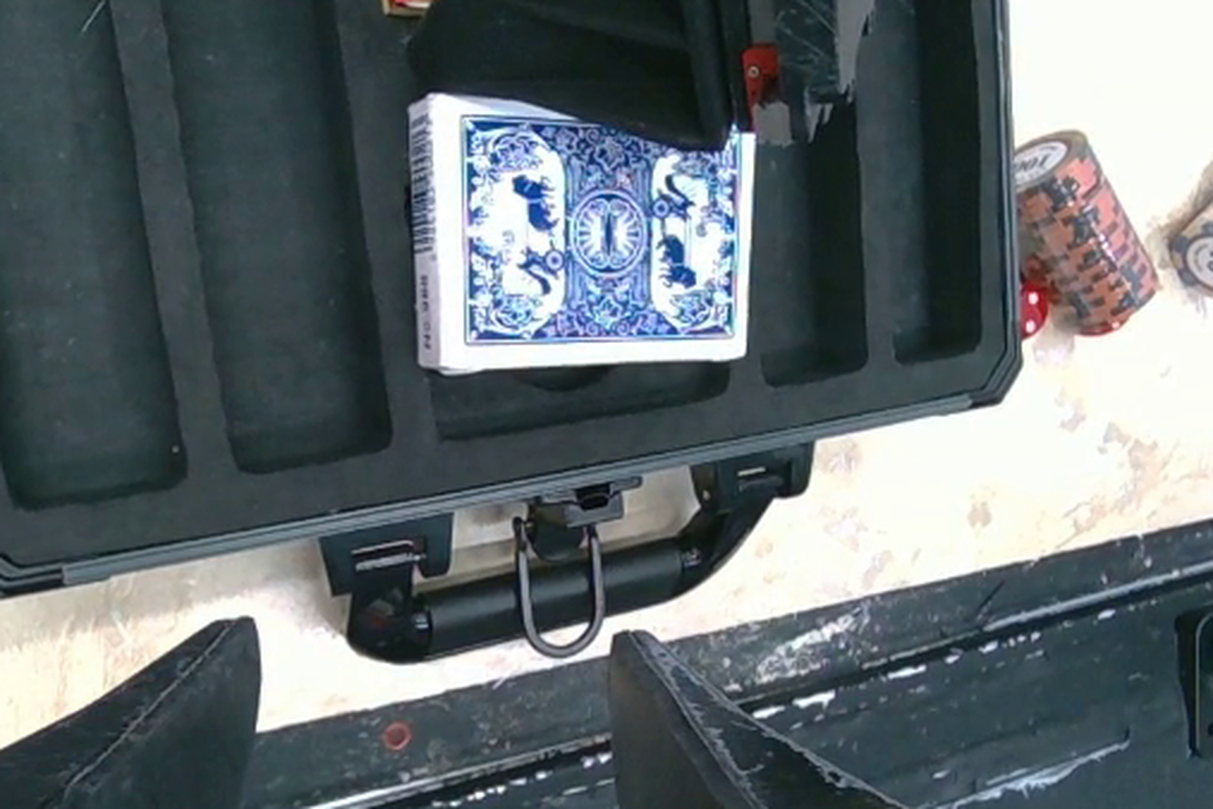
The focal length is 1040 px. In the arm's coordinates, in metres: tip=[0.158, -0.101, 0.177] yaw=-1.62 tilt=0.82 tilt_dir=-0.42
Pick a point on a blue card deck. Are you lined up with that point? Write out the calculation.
Blue card deck: pixel (580, 221)
Going straight down, the gripper lands at: (280, 530)
Error right in the image ~ 0.073 m
Error up in the image ~ 0.078 m
Image right, in the arm's axes = (cos(yaw), sin(yaw)) = (cos(-1.62), sin(-1.62)) = (-0.049, -0.999)
Image up, in the arm's axes = (-sin(yaw), cos(yaw)) = (0.999, -0.049)
Move = error right * image right + error up * image up = 0.073 * (-0.049, -0.999) + 0.078 * (0.999, -0.049) = (0.074, -0.077) m
Target = tip + move = (0.158, -0.101) + (0.074, -0.077) = (0.232, -0.178) m
Length of the move = sqrt(0.074**2 + (-0.077)**2) = 0.107 m
Lined up (within 0.02 m)? 0.107 >= 0.02, so no
